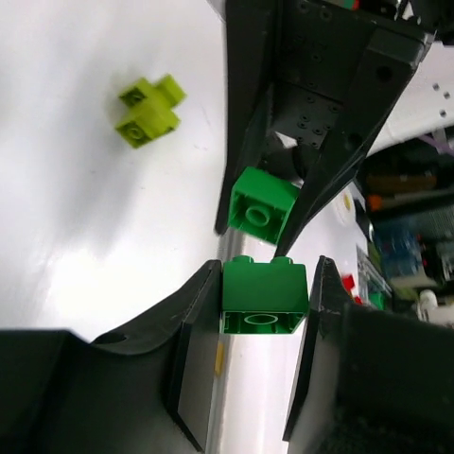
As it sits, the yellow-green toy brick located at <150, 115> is 45 mm tall.
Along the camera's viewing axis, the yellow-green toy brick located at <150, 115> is 381 mm out.
